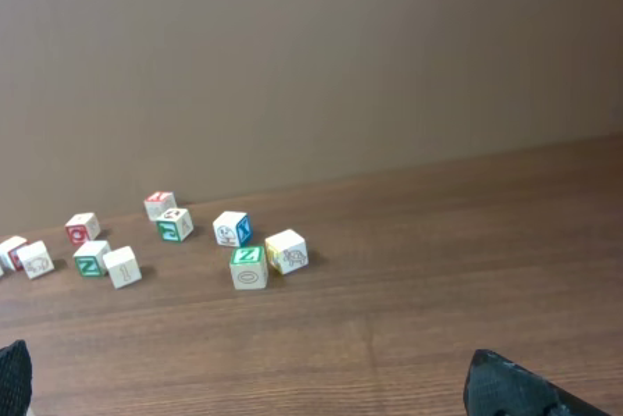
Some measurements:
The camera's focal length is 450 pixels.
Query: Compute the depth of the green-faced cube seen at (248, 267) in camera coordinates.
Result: The green-faced cube seen at (248, 267) lies at roughly 43.0 centimeters from the camera.
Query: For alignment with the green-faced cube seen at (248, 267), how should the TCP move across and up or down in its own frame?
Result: Aligning the claw with the green-faced cube seen at (248, 267) in the end effector's frame takes 0.2 centimeters left and 16.1 centimeters down.
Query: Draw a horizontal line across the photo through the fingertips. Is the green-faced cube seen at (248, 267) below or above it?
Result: The green-faced cube seen at (248, 267) appears above the fingertips in the photo.
